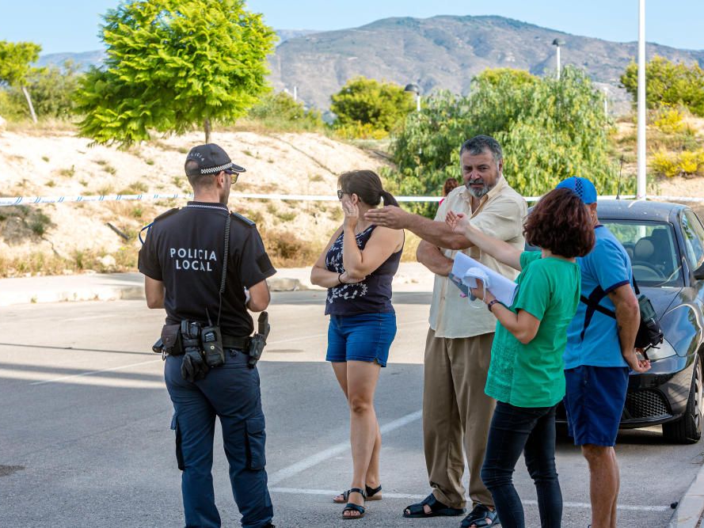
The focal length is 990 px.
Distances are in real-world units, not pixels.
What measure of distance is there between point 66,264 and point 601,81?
2362cm

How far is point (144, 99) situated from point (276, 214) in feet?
29.7

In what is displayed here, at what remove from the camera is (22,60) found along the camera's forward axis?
6338 cm

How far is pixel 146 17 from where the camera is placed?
23.3 meters

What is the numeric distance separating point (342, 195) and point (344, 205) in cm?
10

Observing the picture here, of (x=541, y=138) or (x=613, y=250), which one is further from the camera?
(x=541, y=138)

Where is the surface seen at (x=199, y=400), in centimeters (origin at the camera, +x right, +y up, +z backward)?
(-70, -63, -457)

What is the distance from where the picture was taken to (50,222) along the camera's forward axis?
2667 cm

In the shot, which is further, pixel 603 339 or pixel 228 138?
pixel 228 138

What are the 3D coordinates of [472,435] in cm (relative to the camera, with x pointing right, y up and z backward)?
(63, -90, -521)

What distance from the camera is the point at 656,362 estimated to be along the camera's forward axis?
6.64 meters

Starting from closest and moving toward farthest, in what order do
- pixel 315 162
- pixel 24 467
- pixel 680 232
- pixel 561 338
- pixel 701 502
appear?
1. pixel 561 338
2. pixel 701 502
3. pixel 24 467
4. pixel 680 232
5. pixel 315 162

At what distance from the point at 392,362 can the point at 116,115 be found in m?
13.9

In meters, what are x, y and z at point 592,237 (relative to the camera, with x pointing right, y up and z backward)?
(1.00, 0.11, -4.13)

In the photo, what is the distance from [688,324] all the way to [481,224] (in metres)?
2.70

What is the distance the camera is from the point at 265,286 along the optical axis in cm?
453

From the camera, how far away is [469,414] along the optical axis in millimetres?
5210

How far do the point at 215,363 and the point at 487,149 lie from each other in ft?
6.02

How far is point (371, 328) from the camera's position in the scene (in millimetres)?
5550

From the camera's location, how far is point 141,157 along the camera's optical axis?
3340 centimetres

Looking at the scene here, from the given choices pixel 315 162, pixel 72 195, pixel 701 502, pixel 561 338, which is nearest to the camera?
pixel 561 338

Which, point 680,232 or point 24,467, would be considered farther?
point 680,232

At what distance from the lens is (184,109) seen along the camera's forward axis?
77.5ft
